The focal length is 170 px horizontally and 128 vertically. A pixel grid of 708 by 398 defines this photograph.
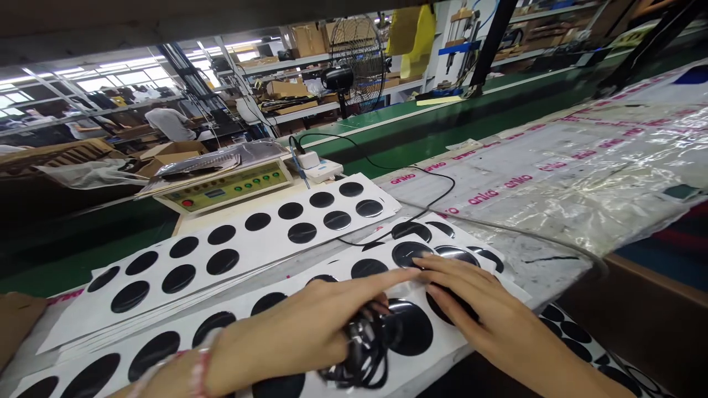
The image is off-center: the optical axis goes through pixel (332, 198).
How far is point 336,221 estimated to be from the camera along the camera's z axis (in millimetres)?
369

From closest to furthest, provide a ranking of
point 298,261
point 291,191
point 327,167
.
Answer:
point 298,261 → point 291,191 → point 327,167

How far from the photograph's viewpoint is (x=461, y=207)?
30.9 centimetres

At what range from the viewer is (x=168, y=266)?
0.931 feet

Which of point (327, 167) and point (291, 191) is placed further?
point (327, 167)

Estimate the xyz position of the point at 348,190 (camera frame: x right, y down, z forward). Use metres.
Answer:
(0.032, -0.021, 0.354)

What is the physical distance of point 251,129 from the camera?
1.923 meters

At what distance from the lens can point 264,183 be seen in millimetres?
402

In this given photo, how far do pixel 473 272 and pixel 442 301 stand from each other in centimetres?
5.2

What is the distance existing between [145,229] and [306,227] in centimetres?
41.3

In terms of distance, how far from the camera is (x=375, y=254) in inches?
9.74

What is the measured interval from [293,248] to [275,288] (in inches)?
2.83

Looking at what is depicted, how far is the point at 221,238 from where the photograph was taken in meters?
0.308

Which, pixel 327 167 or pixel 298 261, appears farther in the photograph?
pixel 327 167

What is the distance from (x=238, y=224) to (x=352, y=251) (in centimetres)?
22.2

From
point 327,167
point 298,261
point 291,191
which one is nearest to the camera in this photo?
point 298,261

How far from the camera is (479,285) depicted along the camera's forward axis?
0.158m

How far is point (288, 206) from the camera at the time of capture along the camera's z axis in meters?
0.345

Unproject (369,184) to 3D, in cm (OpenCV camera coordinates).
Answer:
(7.6, -3.8, 36.1)

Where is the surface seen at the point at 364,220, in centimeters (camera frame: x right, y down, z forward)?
(5.6, 5.4, 30.6)

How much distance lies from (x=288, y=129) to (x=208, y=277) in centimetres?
227.2

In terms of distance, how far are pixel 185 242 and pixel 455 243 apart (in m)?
0.454
